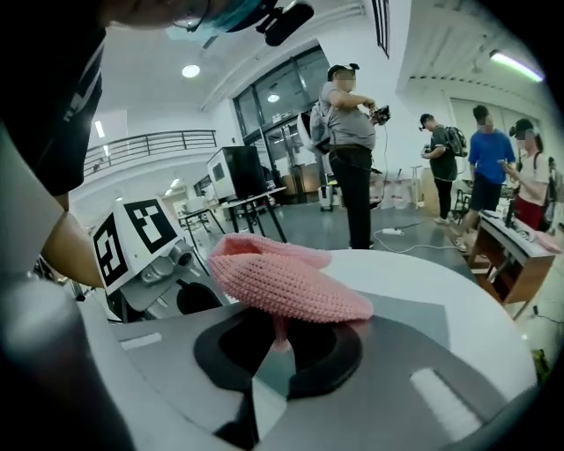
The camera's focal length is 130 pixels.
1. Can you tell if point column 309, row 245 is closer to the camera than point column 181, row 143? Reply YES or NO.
YES
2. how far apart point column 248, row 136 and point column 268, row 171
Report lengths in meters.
1.47 m
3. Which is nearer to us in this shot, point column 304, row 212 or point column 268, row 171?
point column 304, row 212
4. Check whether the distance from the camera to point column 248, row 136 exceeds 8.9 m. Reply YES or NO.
NO
